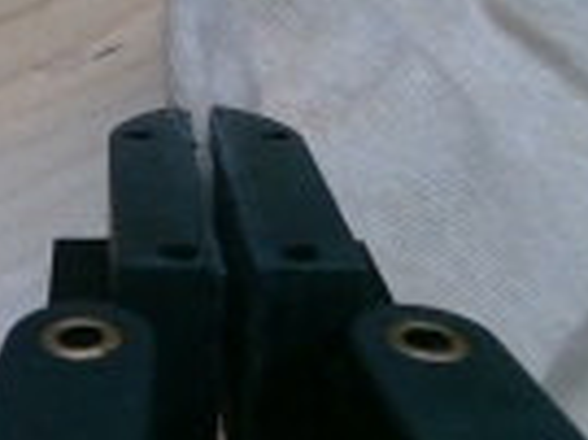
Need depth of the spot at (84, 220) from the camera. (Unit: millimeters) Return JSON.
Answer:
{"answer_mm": 171}
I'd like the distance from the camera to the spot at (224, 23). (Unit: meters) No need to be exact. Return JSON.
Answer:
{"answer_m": 0.15}
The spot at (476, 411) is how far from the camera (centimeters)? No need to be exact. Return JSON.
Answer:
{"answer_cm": 7}
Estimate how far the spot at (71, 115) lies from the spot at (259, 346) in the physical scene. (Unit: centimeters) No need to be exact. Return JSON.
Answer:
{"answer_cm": 11}
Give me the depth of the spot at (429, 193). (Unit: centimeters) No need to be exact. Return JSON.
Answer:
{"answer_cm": 14}
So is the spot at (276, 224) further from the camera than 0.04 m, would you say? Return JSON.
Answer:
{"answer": true}
